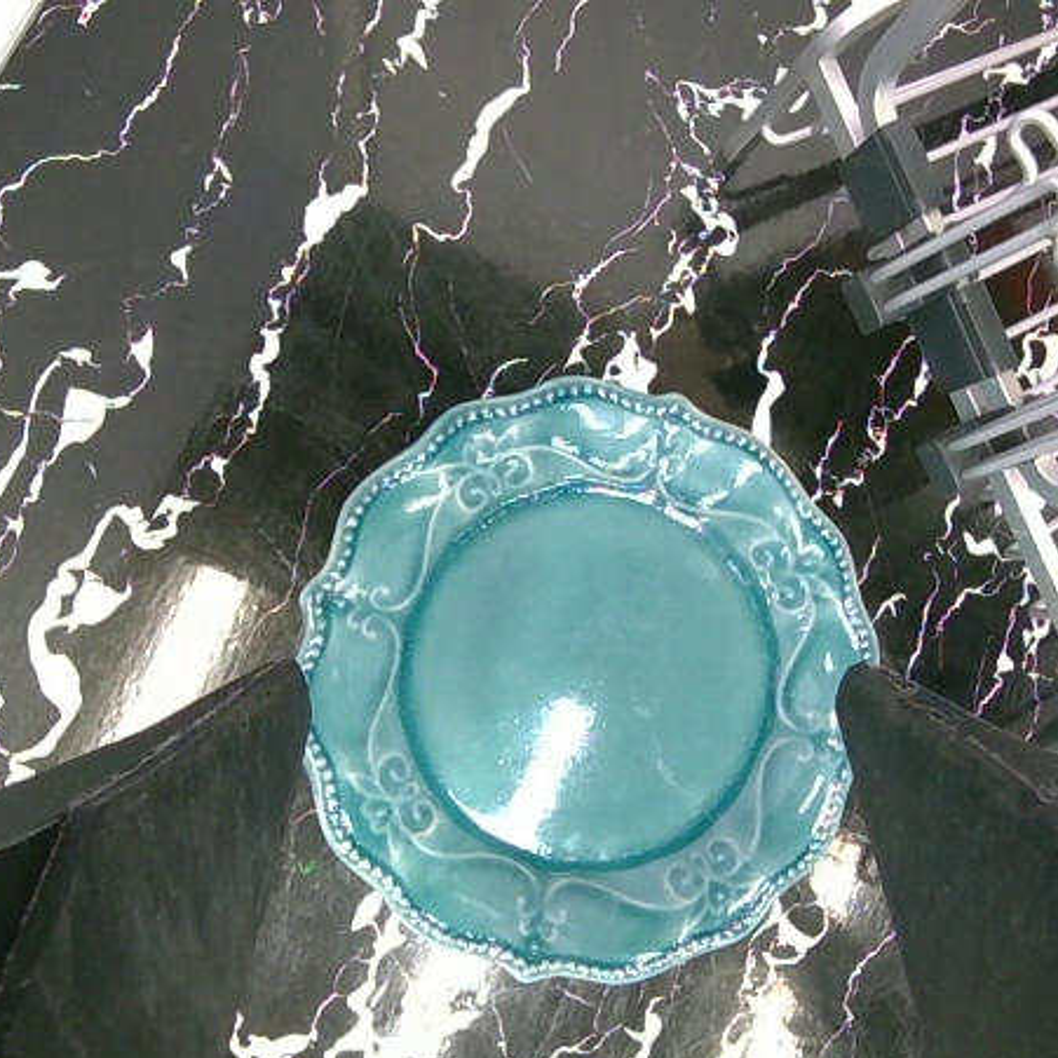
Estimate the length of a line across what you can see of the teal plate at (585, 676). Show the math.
Actual size ≈ 20.1 cm
Opposite edges: (518, 974), (636, 395)
Apparent size = √((636 − 518)² + (974 − 395)²) = 591 px
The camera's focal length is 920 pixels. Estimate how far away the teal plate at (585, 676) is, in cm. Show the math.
Distance from the camera = focal length × actual size / apparent size = 920 × 20.1 / 591 = 31.3 cm
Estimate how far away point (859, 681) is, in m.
0.144
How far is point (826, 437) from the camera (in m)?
0.365
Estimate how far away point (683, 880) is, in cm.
32.5
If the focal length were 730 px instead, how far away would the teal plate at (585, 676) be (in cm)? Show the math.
Distance from the camera = focal length × actual size / apparent size = 730 × 20.1 / 591 = 24.8 cm
